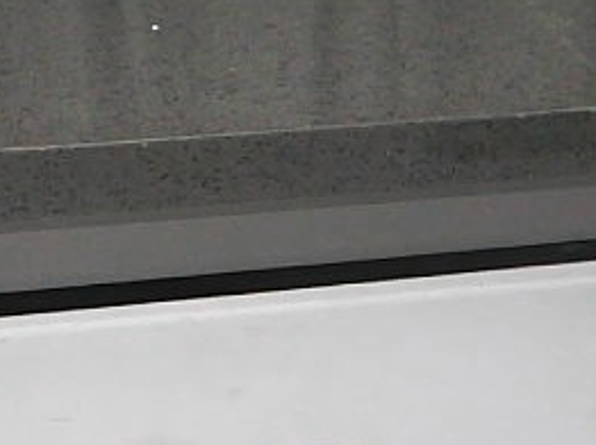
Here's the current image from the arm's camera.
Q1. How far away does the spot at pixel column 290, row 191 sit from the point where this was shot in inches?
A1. Its depth is about 22.4 in.

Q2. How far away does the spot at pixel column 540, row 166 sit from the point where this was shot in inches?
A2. Its depth is about 23.0 in.

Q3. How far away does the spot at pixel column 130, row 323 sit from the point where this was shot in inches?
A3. Its depth is about 22.7 in.

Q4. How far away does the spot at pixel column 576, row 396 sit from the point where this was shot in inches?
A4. Its depth is about 20.5 in.

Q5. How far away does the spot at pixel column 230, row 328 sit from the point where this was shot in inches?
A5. Its depth is about 22.6 in.

